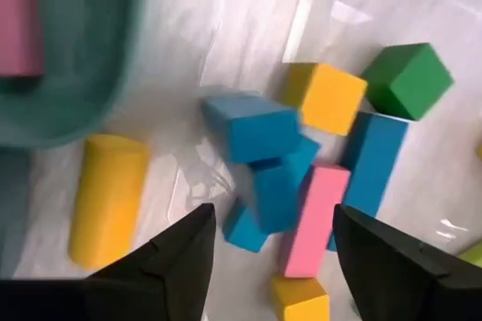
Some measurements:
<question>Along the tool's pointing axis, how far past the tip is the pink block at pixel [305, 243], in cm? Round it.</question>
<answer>6</answer>
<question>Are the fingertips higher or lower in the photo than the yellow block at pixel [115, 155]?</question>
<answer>lower</answer>
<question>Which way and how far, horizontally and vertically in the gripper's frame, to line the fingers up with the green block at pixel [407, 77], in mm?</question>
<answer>right: 73 and up: 44</answer>
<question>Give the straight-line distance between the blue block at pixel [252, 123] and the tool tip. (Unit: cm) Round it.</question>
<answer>4</answer>
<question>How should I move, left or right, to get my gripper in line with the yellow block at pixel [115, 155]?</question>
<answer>left</answer>
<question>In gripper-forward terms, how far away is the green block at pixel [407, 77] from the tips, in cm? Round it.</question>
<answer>6</answer>
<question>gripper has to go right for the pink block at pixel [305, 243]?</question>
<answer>yes</answer>
